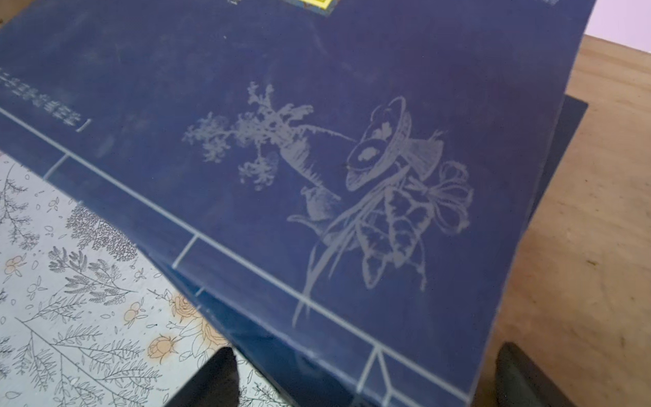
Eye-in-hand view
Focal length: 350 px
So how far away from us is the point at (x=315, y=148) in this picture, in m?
0.100
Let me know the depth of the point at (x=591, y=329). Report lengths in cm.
10.1
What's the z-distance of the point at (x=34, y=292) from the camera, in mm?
377
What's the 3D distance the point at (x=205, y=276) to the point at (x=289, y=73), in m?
0.062
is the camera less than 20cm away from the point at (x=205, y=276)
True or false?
True.
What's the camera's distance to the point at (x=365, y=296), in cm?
8.0
